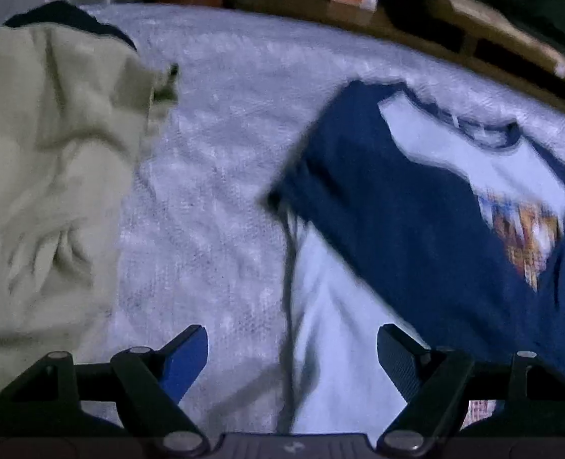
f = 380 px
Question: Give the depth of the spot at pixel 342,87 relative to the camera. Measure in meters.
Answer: The spot at pixel 342,87 sits about 0.370 meters away.

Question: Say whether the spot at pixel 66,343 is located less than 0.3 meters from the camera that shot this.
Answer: yes

